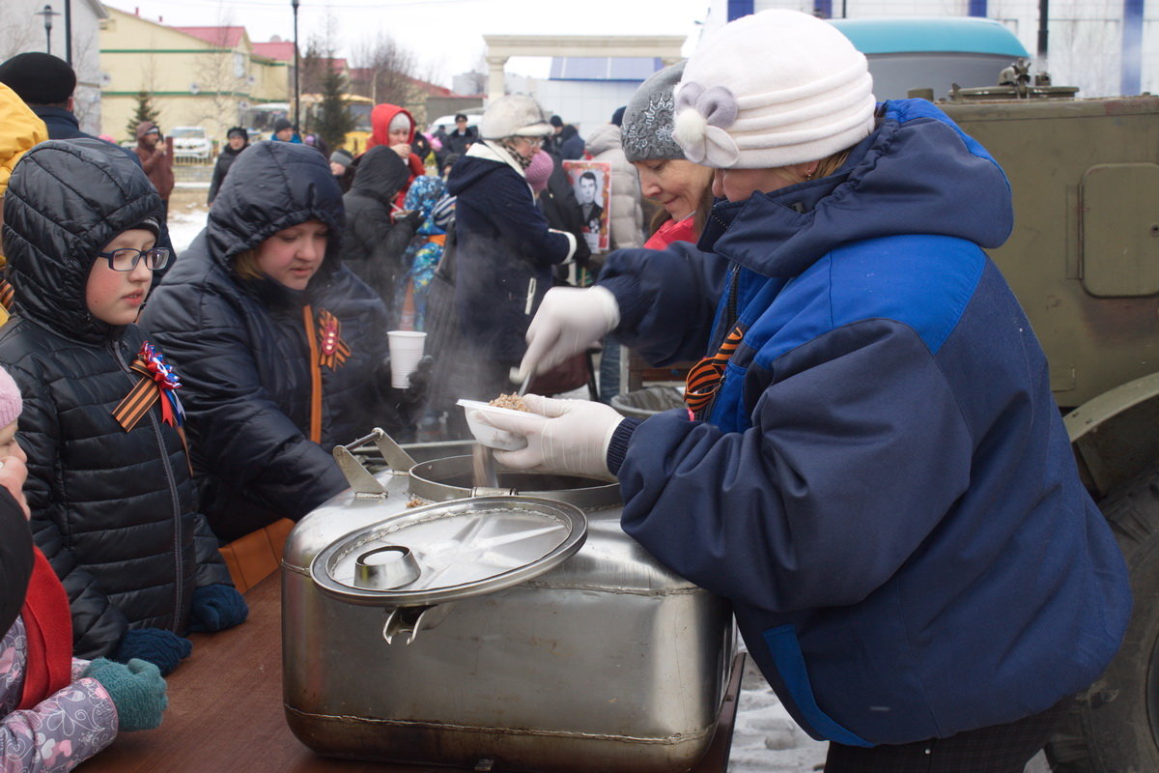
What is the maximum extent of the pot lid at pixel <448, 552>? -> 0.32 meters
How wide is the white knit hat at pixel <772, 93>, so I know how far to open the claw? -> 0.22 meters
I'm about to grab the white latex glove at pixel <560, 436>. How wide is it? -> 0.08 meters
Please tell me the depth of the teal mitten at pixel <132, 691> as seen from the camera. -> 1.78 meters
